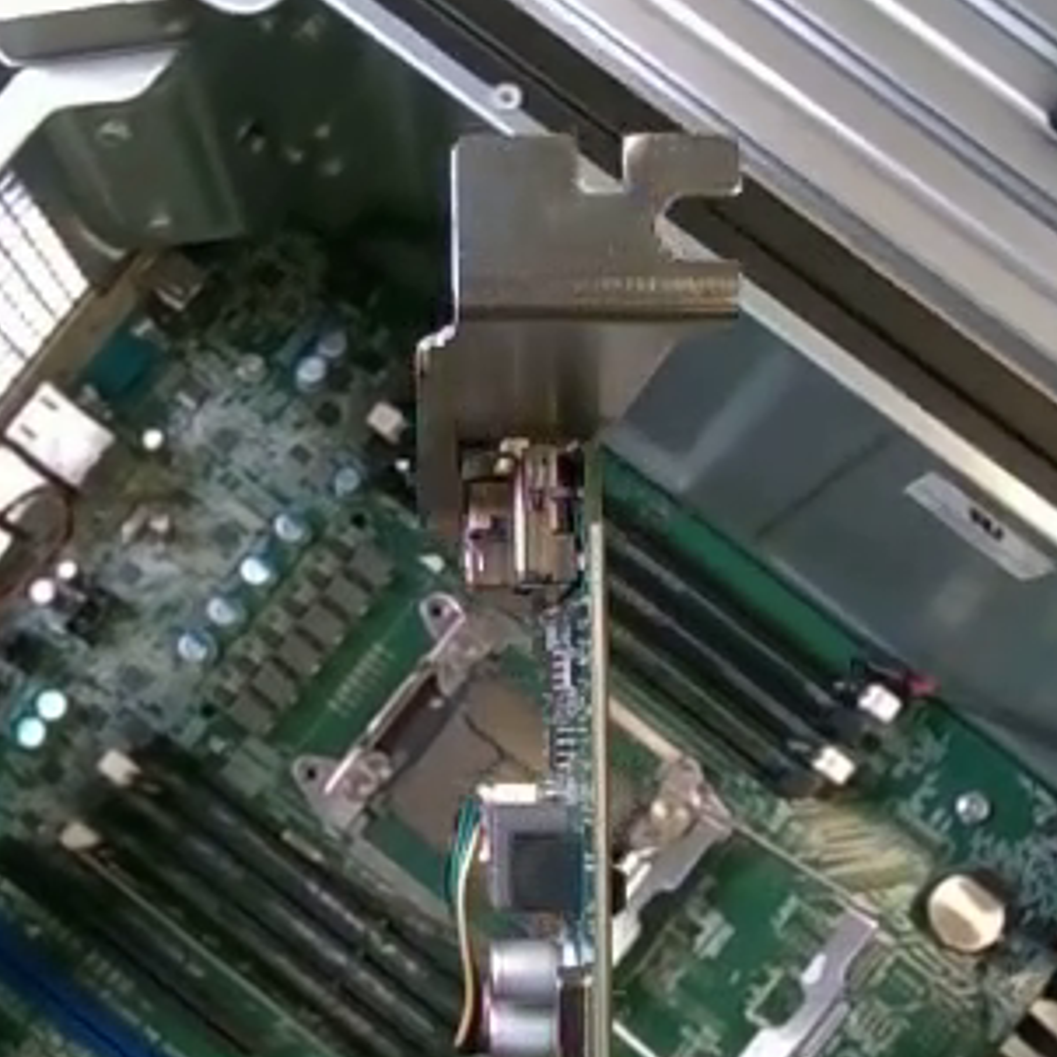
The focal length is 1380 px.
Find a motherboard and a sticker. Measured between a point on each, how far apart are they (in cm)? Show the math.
Motherboard: at (64, 1048), depth ~ 37.0 cm
Sticker: at (1006, 558), depth ~ 26.8 cm
Difference in the image plane ~ 24.2 cm
Depth difference = 37.0 - 26.8 = 10.2 cm
Distance = sqrt(difference in the image plane**2 + depth difference**2) = sqrt(24.2**2 + 10.2**2) = 26.3 cm
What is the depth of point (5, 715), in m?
0.377
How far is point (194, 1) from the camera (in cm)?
23.7
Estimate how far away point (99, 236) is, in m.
0.333
